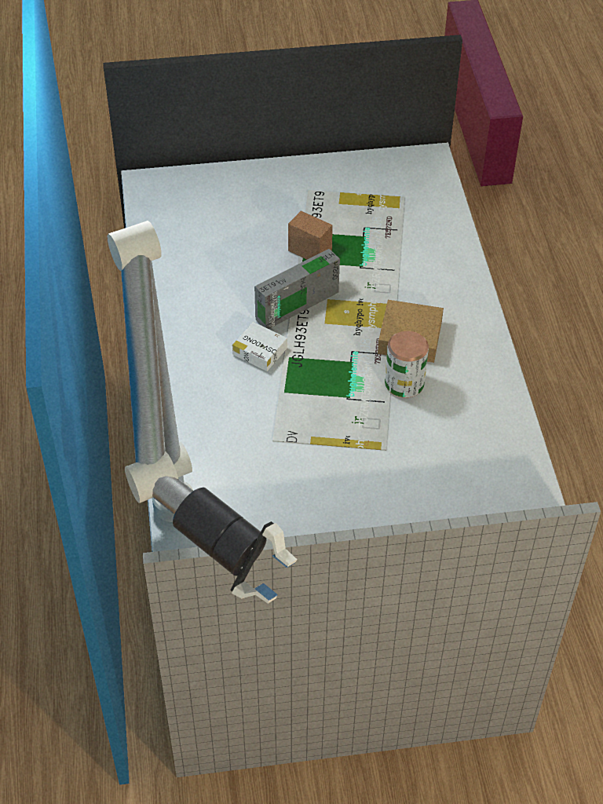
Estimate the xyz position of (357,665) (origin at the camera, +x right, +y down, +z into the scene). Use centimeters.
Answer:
(10.3, 48.3, 245.7)

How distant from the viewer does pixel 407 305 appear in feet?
8.46

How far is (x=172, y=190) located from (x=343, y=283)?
455mm

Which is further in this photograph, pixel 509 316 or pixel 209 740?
pixel 509 316

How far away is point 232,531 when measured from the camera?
5.917 feet

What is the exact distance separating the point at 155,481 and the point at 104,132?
2379 mm

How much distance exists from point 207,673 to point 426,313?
790 mm

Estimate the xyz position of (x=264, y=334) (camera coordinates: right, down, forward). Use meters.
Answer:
(-0.069, -0.129, 2.545)

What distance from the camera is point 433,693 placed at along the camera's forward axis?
2586mm

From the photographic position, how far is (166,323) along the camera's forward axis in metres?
2.60

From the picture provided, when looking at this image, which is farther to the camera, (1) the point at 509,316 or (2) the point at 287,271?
(1) the point at 509,316

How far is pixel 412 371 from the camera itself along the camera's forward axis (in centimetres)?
242.4

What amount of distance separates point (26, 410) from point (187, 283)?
2.739ft

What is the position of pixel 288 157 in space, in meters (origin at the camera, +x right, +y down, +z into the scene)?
(-0.028, -0.534, 2.924)

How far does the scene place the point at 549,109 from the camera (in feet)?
13.45

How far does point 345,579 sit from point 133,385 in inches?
22.09

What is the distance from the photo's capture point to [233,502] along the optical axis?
2.33 meters

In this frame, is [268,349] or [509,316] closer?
[268,349]

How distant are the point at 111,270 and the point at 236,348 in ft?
3.97

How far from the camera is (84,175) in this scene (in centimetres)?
389.1

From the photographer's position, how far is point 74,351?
7.969ft
